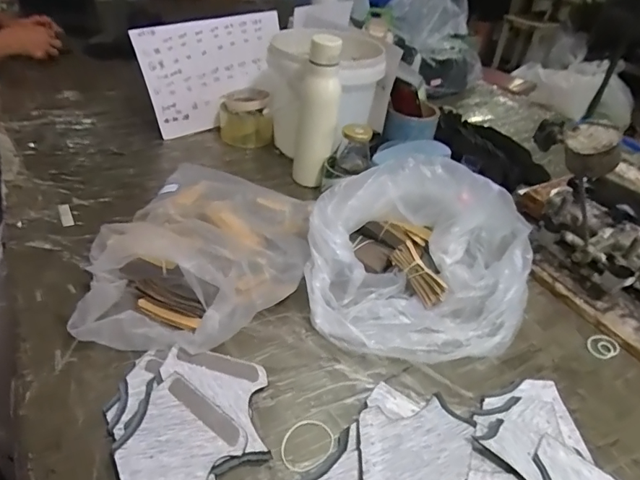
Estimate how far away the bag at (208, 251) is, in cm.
58.8
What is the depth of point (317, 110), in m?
0.72
